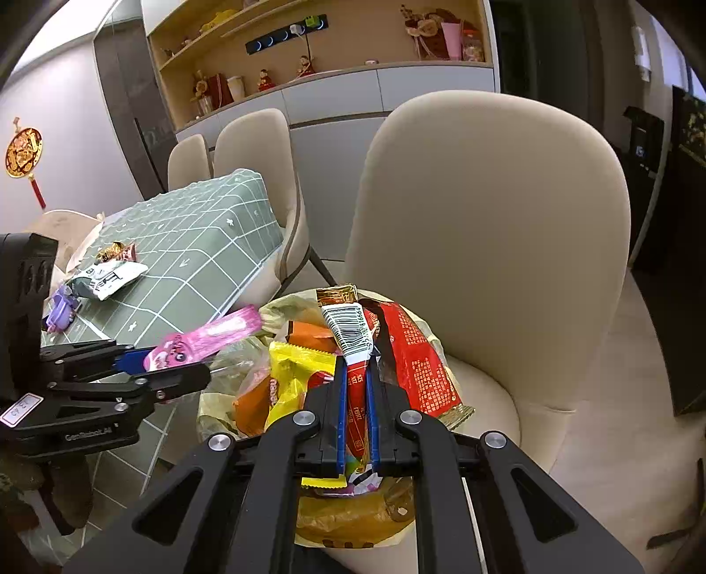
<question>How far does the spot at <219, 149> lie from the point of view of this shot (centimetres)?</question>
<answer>Approx. 86.2 centimetres.</answer>
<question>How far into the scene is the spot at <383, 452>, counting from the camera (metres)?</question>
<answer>Approx. 0.066 metres.</answer>
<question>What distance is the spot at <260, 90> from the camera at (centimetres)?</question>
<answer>Approx. 106.8 centimetres.</answer>
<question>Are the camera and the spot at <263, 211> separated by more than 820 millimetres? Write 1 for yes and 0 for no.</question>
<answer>0</answer>
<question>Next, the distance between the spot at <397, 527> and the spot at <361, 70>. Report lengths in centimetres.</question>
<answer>Approx. 115.5 centimetres.</answer>
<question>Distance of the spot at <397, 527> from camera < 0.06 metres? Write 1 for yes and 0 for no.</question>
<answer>0</answer>
